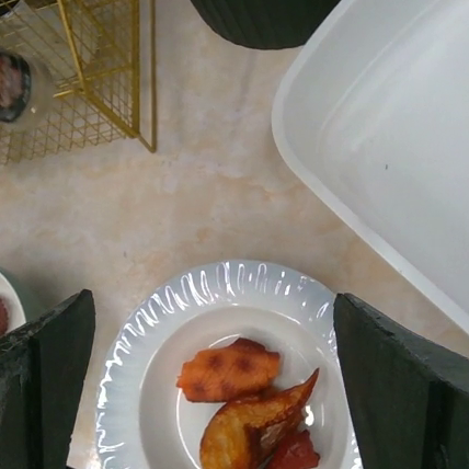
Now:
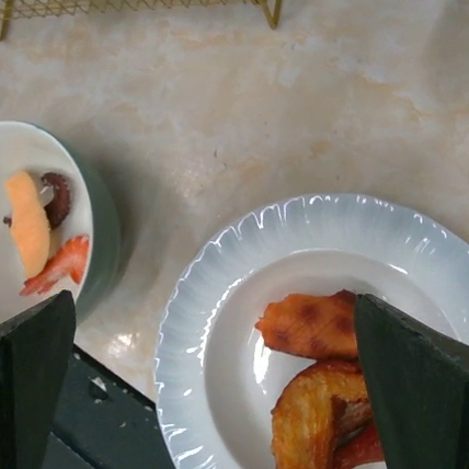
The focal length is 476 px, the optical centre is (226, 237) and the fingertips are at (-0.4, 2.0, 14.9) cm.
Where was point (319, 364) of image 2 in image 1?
[229, 402]
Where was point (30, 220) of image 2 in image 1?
out of view
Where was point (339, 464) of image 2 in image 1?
out of view
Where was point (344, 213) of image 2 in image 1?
[233, 274]
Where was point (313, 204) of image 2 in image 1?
[209, 271]
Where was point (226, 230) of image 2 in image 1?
[141, 306]
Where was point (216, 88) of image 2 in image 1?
[117, 204]
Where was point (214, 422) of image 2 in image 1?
[149, 466]
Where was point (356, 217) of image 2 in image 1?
[242, 277]
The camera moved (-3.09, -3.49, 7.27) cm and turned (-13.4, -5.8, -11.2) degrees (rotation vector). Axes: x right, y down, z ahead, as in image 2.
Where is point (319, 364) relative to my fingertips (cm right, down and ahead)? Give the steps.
Match in image 1: (229, 402)
Lens distortion: small
With the camera's turn undone = (229, 402) rotated by (13.4, 5.8, 11.2) degrees = (256, 288)
Shift in y = 288 - 364 = -76 px
Pixels from centre = 288 - 237 = 51 px
Depth = (focal length * move down - pixels from centre * move ahead) / shift = (476 * (-3.49) - 51 * 7.27) / (-76) = (-1661.24 - 370.77) / (-76) = -2032.01 / (-76) = 26.7 cm
Right of the camera = (x - centre x) * depth / focal length = (319 - 226) * 26.7 / 476 = 5.2 cm
Down from the camera = (y - centre y) * depth / focal length = (364 - 237) * 26.7 / 476 = 7.1 cm
From the fingertips = (right, down, depth) - fingertips = (5.2, 7.1, 26.7) - (-0.4, 2.0, 14.9) = (5.6, 5.1, 11.8) cm
Between the fingers? no
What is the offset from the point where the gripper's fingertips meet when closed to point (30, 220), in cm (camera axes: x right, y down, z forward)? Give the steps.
Match in image 1: out of view, so can't triangulate
Depth: about 34.3 cm
Right of the camera = (x - centre x) * depth / focal length = (30 - 226) * 34.3 / 476 = -14.1 cm
Down from the camera = (y - centre y) * depth / focal length = (220 - 237) * 34.3 / 476 = -1.2 cm
From the fingertips = (right, down, depth) - fingertips = (-14.1, -1.2, 34.3) - (-0.4, 2.0, 14.9) = (-13.7, -3.2, 19.4) cm
Between the fingers? no
